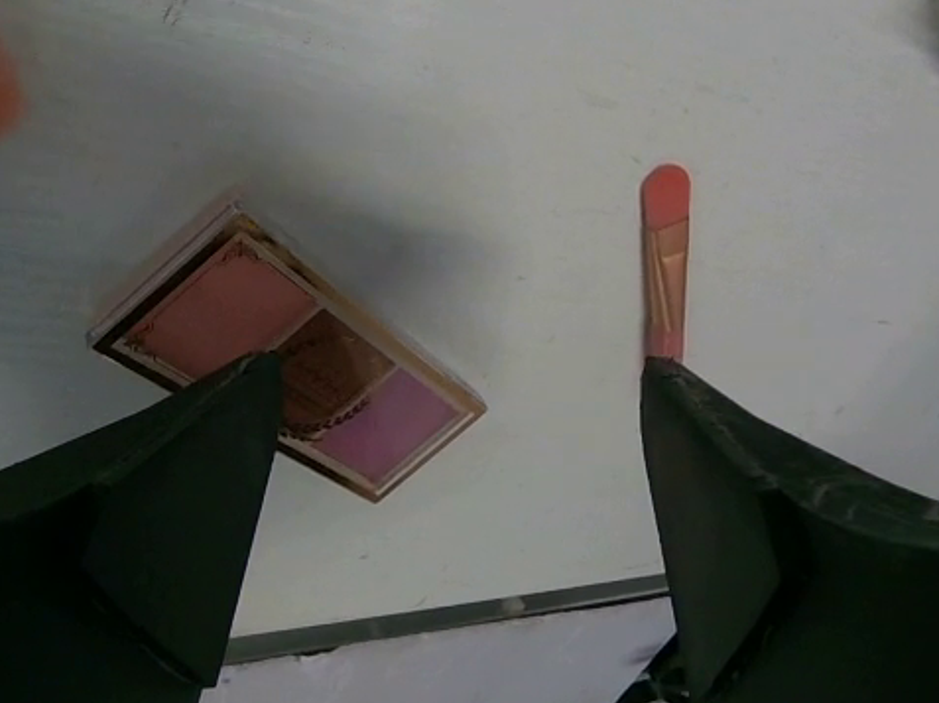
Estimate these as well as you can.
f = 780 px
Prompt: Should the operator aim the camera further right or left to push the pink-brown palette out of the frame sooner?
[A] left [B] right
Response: B

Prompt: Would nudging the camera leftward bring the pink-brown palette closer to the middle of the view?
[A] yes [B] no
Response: A

